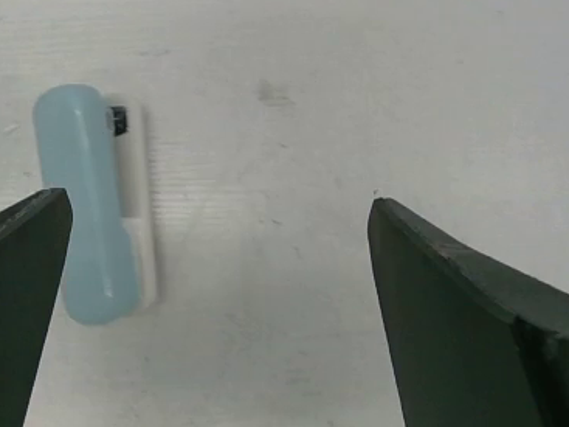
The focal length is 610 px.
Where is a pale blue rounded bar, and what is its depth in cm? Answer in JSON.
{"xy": [101, 288], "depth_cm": 26.9}
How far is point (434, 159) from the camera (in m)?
0.326
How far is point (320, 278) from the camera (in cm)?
30.9
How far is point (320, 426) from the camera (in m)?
0.297
